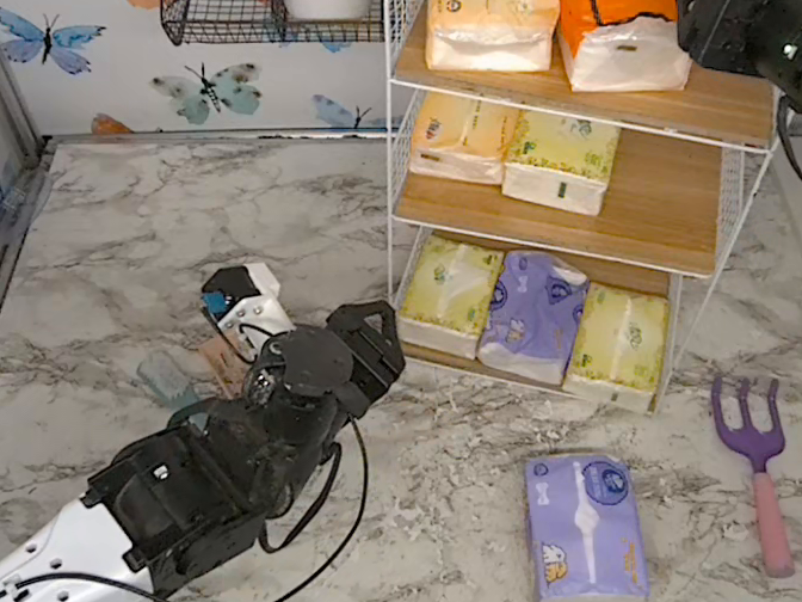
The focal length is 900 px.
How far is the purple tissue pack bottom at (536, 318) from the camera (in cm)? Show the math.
Physical span ≈ 10.6 cm
Opposite edges: (490, 305), (583, 330)
Apparent span = √((583 - 490)² + (330 - 305)²) = 96 px
Depth = focal length × physical span / apparent span = 900 × 10.6 / 96 = 99.4 cm
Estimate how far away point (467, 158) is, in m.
0.827
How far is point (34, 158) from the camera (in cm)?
124.3
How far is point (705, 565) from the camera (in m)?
0.873
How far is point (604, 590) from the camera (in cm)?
80.2
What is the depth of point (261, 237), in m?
1.134
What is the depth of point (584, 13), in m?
0.664
